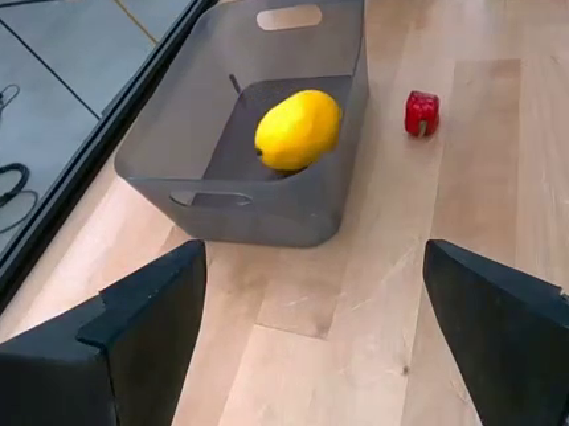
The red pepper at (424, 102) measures 2 cm across.
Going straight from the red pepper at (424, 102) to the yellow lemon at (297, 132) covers 10 cm.
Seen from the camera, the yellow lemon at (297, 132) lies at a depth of 28 cm.
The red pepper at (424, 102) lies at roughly 30 cm from the camera.
